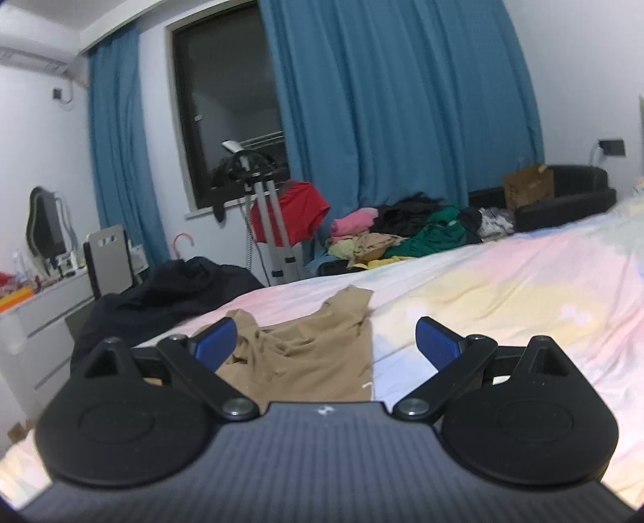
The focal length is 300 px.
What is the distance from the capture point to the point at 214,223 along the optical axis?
1802 mm

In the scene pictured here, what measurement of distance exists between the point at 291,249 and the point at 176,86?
144.8 centimetres

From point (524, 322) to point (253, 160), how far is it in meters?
1.148

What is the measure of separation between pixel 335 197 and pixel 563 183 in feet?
4.157

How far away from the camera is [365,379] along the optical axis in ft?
1.188

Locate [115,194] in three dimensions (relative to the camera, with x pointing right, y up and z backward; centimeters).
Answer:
(-143.6, 37.1, -164.5)

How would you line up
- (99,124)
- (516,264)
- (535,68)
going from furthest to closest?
(99,124) → (535,68) → (516,264)

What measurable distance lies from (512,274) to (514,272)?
11mm

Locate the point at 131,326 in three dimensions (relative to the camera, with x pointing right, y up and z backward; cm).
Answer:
(-42.9, -16.9, -54.0)

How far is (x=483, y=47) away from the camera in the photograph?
4.433ft

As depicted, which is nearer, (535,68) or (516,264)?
(516,264)

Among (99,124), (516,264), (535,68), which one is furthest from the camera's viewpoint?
(99,124)

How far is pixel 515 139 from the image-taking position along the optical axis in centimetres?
150.9

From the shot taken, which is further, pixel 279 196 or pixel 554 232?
pixel 279 196

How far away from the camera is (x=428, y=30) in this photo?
133.9 centimetres

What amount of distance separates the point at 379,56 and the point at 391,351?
1.592 m

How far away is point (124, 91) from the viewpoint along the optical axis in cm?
148.4

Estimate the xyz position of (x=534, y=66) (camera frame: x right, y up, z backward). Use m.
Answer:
(1.287, 1.139, -1.258)

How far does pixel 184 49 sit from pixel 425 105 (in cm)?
167.7

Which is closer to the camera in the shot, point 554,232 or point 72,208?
point 554,232

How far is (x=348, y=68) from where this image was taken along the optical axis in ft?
4.765

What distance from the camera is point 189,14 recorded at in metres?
1.438

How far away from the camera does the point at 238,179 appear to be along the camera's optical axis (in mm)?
1076
